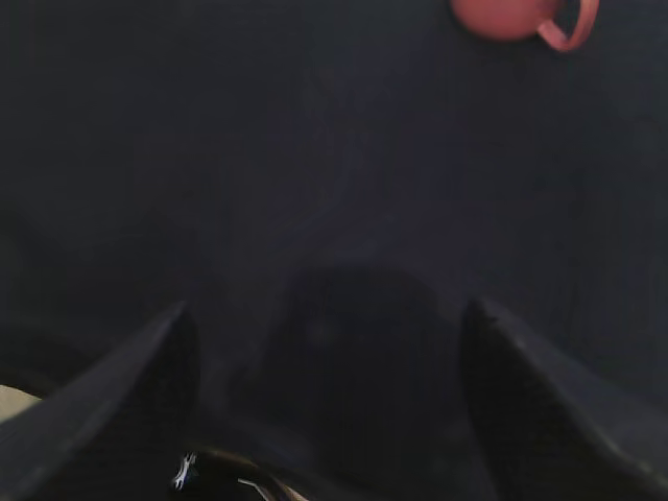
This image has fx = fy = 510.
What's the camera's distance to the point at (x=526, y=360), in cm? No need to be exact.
~9 centimetres
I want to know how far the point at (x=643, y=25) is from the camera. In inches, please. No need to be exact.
~11 inches
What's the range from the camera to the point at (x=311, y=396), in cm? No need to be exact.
~21 centimetres
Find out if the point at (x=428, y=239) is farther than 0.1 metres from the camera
Yes
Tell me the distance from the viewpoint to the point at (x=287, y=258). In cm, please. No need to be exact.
~24 centimetres
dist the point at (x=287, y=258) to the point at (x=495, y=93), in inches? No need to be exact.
~5 inches
